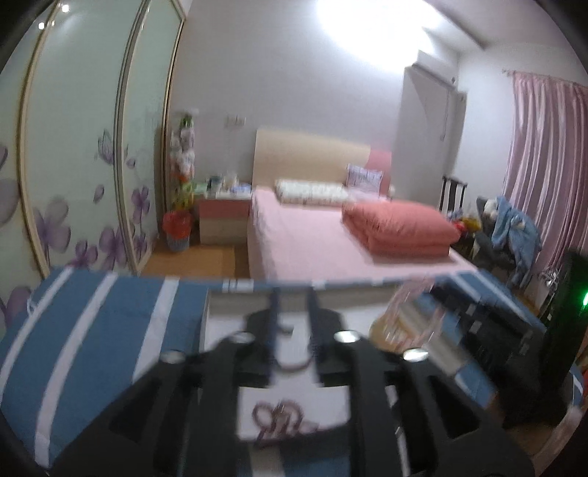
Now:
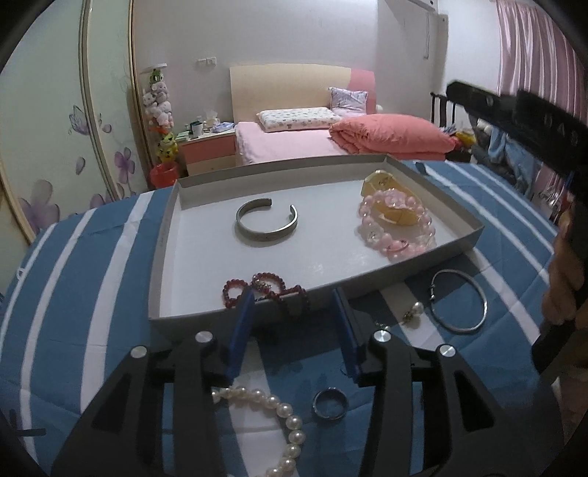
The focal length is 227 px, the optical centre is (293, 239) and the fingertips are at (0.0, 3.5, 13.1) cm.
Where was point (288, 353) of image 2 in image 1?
[301, 457]
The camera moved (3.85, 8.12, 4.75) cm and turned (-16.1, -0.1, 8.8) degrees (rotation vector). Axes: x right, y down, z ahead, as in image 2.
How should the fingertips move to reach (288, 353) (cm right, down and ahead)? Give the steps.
In image 1: (301, 457)
Lens distortion: too large to triangulate
Depth ~ 13.6 cm
Right of the camera ~ -0.3 cm
Down from the camera ~ 7.5 cm
From the fingertips = (right, down, depth) - fingertips = (-0.3, 7.5, 13.6) - (0.0, 3.5, 13.1) = (-0.3, 4.0, 0.5) cm
Between the fingers? no
